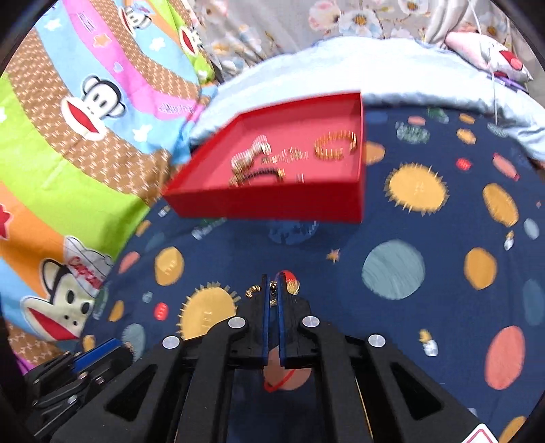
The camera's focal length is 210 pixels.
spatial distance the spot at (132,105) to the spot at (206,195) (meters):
0.518
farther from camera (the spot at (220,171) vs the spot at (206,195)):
spot at (220,171)
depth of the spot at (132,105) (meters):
0.432
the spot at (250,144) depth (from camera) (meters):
0.354
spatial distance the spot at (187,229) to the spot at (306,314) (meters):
0.216
